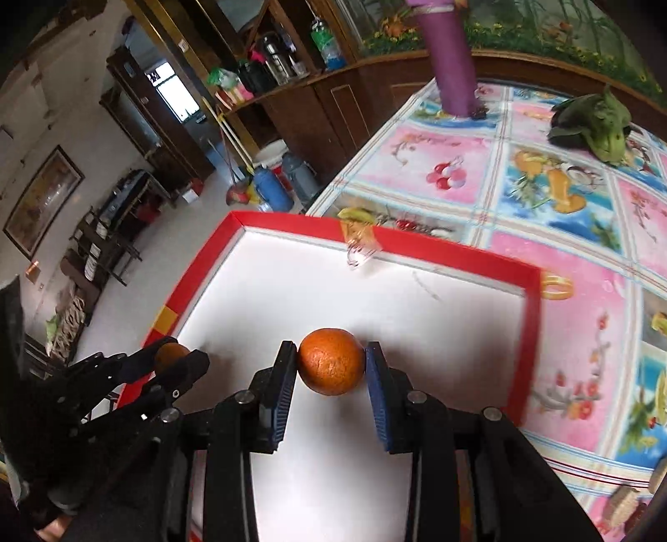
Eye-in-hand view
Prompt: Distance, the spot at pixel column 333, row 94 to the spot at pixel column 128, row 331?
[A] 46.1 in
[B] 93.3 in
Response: B

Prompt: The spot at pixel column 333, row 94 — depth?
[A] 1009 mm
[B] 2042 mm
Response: A

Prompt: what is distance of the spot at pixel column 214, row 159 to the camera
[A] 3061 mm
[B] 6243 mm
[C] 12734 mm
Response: A

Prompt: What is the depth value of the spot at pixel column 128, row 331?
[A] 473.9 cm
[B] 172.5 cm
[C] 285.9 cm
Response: B

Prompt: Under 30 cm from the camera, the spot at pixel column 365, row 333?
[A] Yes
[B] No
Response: A

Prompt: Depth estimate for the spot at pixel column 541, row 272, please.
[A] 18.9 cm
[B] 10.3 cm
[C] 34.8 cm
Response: B

